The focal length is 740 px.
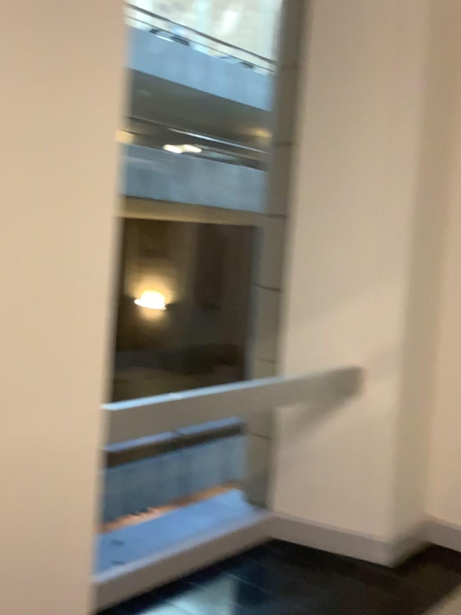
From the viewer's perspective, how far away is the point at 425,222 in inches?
154

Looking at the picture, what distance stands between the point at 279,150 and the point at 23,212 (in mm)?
2264

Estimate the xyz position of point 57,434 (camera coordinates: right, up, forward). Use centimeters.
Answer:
(-49, -36, 211)

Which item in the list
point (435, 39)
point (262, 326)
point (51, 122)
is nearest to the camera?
point (51, 122)

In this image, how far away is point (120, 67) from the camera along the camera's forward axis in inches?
83.1

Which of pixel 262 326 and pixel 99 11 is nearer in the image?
pixel 99 11

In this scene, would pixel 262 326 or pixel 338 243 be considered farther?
pixel 262 326

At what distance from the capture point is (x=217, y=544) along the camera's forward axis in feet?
11.7

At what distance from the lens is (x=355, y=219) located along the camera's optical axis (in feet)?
12.4

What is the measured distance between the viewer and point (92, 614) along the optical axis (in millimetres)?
2915

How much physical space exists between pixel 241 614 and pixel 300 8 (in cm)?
293

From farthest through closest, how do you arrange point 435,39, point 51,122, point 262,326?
point 262,326 > point 435,39 > point 51,122

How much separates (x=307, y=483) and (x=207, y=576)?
78 cm

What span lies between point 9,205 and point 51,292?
27 centimetres

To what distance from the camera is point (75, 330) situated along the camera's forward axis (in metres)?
2.11

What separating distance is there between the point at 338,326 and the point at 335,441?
594 millimetres

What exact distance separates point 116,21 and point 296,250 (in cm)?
201

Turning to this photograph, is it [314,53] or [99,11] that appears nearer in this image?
[99,11]

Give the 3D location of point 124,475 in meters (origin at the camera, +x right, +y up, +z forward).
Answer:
(-0.58, -0.91, 4.05)

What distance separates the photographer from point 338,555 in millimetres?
3794

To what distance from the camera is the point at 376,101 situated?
371 cm

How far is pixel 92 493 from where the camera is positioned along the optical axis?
2216 mm

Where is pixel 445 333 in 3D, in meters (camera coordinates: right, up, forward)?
(1.16, -0.14, 4.04)
